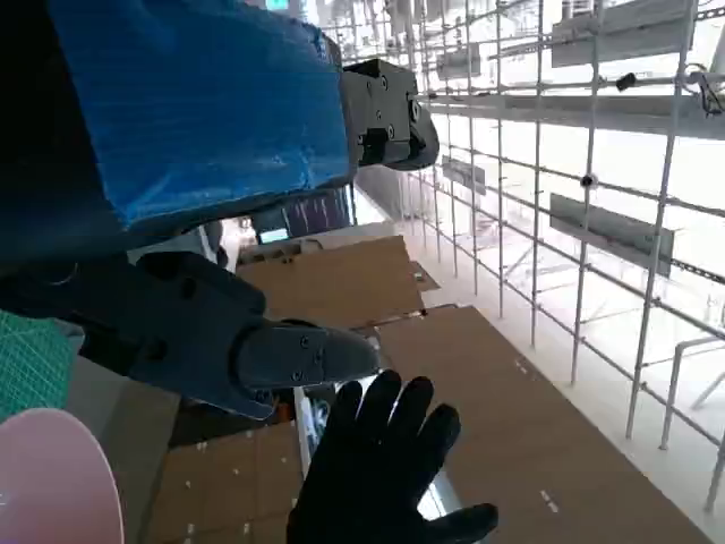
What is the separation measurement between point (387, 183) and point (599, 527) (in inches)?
147.24

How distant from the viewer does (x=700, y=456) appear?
7.384ft

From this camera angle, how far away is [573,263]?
10.172 feet

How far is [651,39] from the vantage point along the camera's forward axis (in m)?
2.09

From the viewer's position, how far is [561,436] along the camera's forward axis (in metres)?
2.19

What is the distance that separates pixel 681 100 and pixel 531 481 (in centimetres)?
185.9

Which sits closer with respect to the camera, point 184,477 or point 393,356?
point 184,477

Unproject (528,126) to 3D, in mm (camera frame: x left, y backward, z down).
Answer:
(-1204, -3182, -1069)

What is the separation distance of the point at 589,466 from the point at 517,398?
511 mm

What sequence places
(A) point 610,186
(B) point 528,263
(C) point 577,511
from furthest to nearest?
(B) point 528,263 > (A) point 610,186 > (C) point 577,511

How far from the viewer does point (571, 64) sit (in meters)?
2.61

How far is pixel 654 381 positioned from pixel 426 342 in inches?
52.98

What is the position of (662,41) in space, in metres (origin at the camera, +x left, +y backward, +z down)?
(-1.395, -2.039, -1.082)

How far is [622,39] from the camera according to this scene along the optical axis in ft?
7.33

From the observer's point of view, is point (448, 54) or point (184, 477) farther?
point (448, 54)

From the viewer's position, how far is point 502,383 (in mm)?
2577

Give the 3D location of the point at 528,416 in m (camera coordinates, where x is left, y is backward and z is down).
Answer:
(-0.883, -2.334, 0.747)

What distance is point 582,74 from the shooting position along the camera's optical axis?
2.56m

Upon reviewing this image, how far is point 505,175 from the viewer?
11.774 feet

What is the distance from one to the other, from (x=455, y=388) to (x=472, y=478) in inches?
24.32

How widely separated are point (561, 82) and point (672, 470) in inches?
89.26

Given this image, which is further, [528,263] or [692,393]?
[528,263]

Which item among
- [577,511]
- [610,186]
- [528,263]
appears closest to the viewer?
[577,511]
